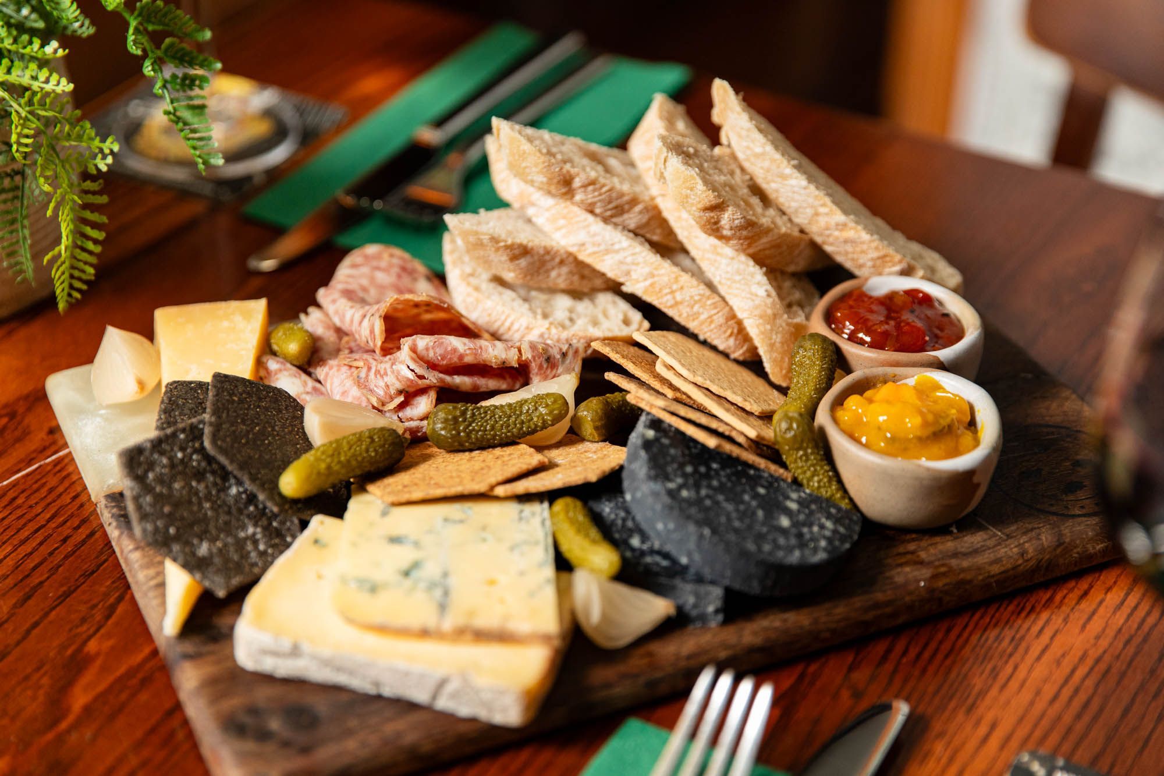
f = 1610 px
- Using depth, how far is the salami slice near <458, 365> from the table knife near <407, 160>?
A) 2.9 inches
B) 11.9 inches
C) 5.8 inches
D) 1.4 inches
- C
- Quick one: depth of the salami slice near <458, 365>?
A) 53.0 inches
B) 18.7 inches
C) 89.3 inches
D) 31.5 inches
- B
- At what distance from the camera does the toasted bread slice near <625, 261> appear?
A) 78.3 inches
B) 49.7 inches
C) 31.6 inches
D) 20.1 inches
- D
